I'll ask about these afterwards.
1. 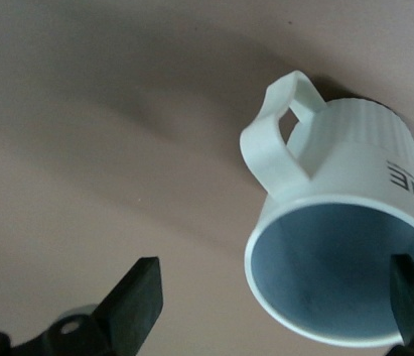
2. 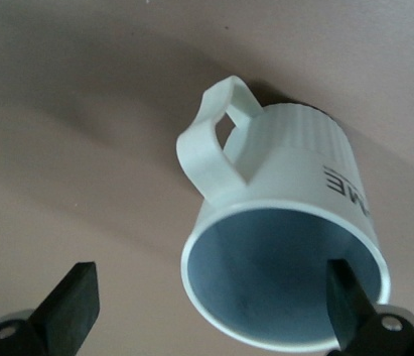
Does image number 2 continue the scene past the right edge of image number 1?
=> Yes
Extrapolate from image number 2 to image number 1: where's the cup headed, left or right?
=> Right
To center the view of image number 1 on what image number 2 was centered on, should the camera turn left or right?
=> Right
